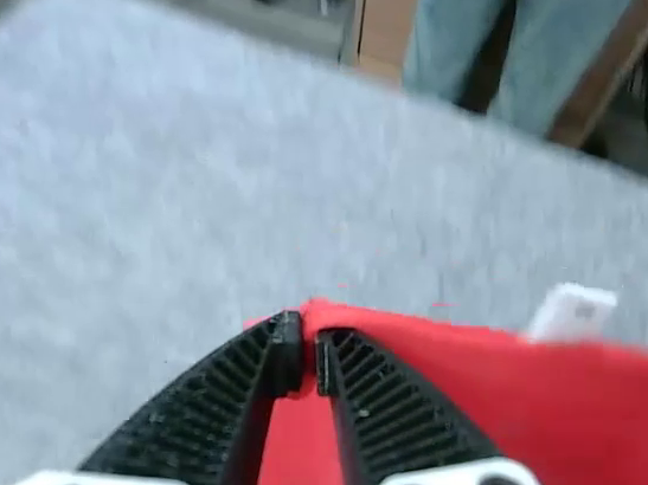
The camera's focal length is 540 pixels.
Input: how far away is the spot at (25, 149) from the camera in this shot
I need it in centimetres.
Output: 33.7
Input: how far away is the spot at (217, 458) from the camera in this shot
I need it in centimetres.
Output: 8.5
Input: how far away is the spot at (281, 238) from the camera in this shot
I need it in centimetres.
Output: 31.6
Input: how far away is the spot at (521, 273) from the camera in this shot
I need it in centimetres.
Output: 30.7
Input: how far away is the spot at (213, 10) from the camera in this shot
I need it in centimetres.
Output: 159.0
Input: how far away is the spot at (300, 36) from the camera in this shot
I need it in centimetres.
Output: 154.5
